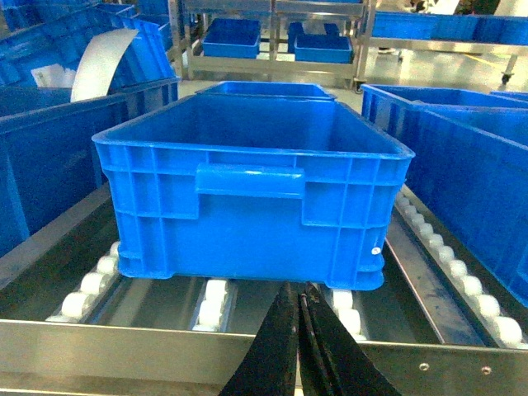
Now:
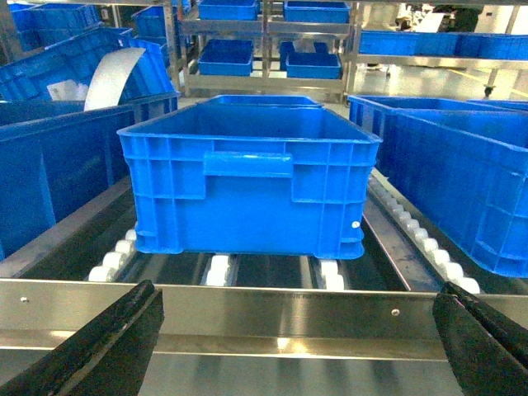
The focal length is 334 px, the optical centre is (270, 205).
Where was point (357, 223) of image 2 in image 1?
[378, 250]
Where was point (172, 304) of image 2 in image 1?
[155, 350]
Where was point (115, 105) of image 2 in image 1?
[104, 95]
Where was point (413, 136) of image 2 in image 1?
[439, 138]
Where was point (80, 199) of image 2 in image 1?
[61, 204]
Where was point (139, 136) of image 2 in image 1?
[118, 144]
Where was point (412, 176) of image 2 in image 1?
[435, 182]
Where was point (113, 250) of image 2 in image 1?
[94, 269]
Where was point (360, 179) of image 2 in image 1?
[385, 200]
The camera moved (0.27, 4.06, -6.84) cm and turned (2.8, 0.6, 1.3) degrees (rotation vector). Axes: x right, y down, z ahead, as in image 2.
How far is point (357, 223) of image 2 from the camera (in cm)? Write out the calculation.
Match in image 1: (378, 250)
Lens distortion: small
Corrected for the turn = (378, 250) rotated by (-2.8, -0.6, -1.3) degrees = (376, 264)
Parallax in y = 264 − 223 = 41 px
Pixels from centre = 264 − 205 = 59 px
Depth = (focal length × move down − pixels from centre × move ahead) ÷ parallax = (334 × 4.06 − 59 × (-6.84)) ÷ 41 = (1356.04 − (-403.56)) ÷ 41 = 1759.6 ÷ 41 = 42.9 cm
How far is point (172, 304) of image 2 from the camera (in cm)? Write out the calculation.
Match in image 1: (155, 350)
Lens distortion: small
Corrected for the turn = (155, 350) rotated by (-2.8, -0.6, -1.3) degrees = (152, 373)
Parallax in y = 373 − 304 = 69 px
Pixels from centre = 373 − 205 = 168 px
Depth = (focal length × move down − pixels from centre × move ahead) ÷ parallax = (334 × 4.06 − 168 × (-6.84)) ÷ 69 = (1356.04 − (-1149.12)) ÷ 69 = 2505.16 ÷ 69 = 36.3 cm
